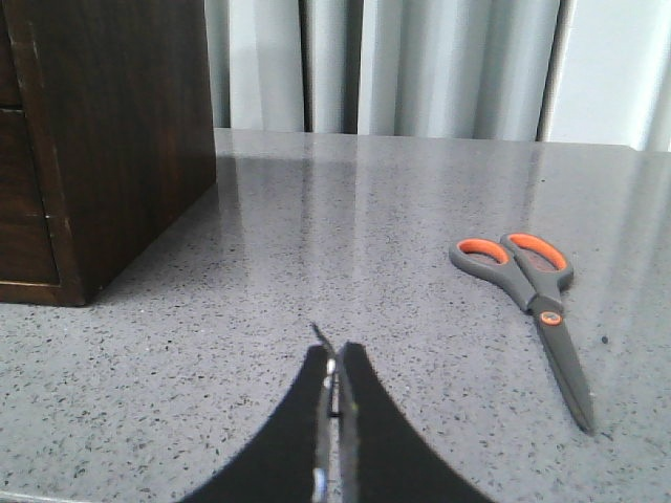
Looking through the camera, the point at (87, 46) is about 284 mm away.
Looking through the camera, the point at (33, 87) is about 251 mm away.
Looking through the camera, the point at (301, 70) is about 733 mm away.
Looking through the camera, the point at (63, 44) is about 264 mm away.
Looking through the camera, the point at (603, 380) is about 255 mm away.
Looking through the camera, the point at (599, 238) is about 417 mm away.
